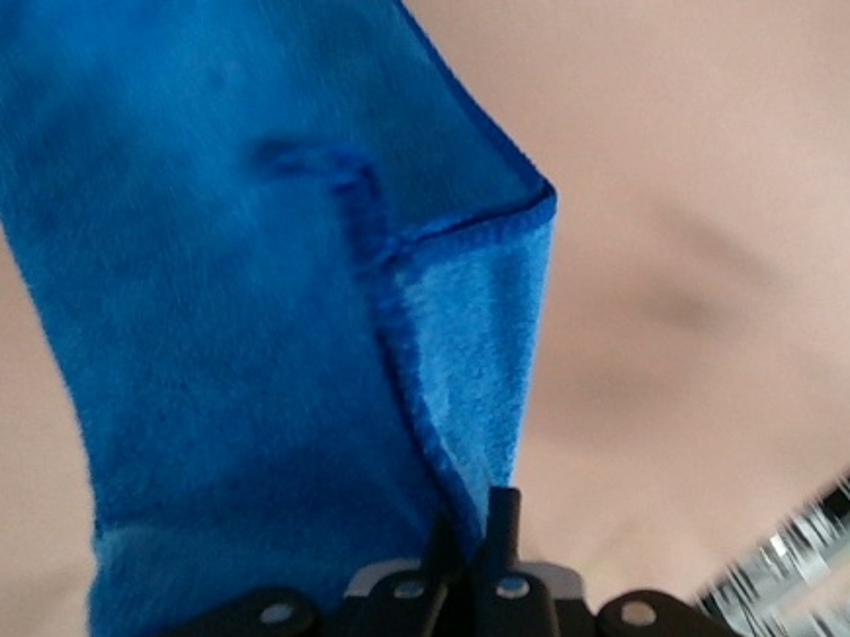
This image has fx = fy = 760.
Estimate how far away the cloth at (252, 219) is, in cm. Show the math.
Real span ≈ 14.3 cm
Opposite edges: (22, 275), (520, 155)
Apparent span = √((520 - 22)² + (275 - 155)²) = 512 px
Distance from the camera = focal length × real span / apparent span = 760 × 14.3 / 512 = 21.2 cm
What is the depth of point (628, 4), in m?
0.544
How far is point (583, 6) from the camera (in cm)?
52.8
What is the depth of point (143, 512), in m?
0.164
